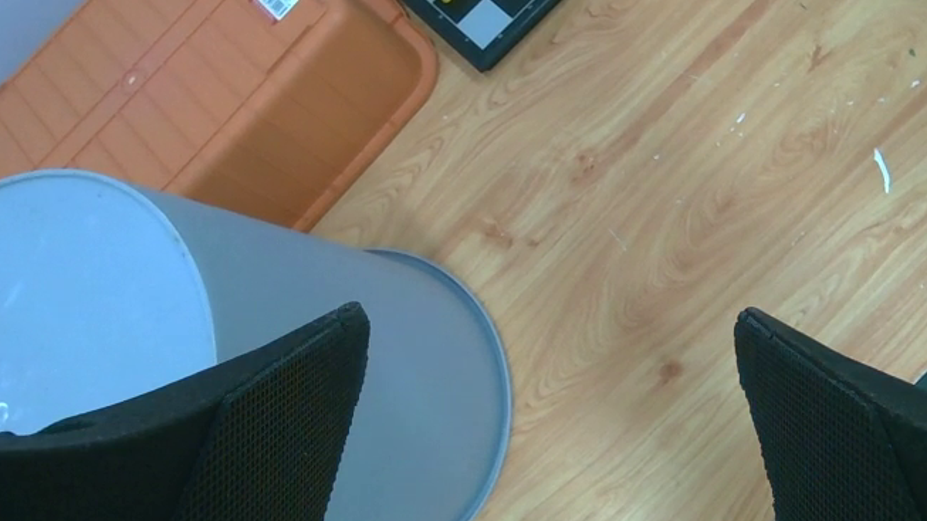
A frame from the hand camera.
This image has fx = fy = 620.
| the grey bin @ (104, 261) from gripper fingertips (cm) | 19 |
